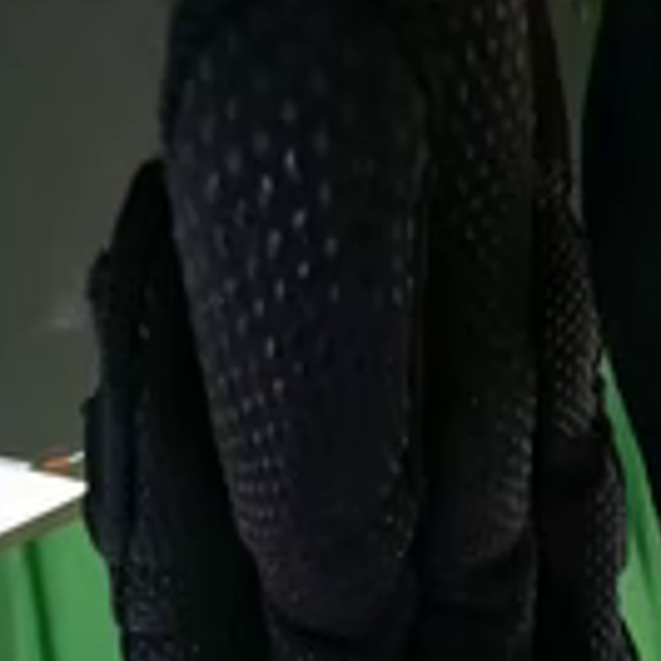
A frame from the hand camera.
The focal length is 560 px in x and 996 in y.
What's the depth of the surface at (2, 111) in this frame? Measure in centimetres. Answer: 14.0 centimetres.
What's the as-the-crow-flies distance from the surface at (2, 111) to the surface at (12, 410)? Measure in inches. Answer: 5.3 inches.
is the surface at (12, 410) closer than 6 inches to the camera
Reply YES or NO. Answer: NO.
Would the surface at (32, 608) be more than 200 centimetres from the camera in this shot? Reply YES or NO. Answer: NO.
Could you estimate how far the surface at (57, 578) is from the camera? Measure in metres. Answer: 1.351 metres.
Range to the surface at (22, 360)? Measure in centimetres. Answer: 22.3 centimetres.
